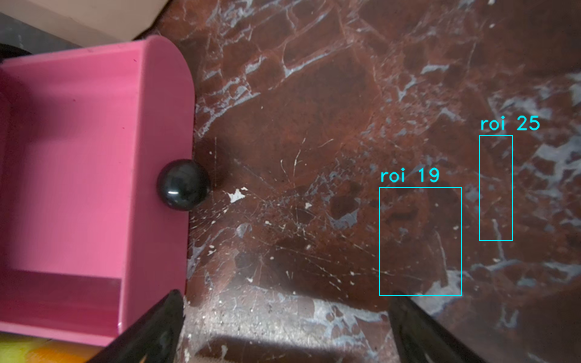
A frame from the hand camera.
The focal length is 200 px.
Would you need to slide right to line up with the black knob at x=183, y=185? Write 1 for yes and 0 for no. 0
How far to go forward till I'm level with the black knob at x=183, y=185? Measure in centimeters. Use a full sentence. Measured along the approach axis, the fingertips are short of the black knob at x=183, y=185 by 4 cm.
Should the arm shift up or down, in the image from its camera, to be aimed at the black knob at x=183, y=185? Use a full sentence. For pointing at the black knob at x=183, y=185, the required shift in the wrist image is up.
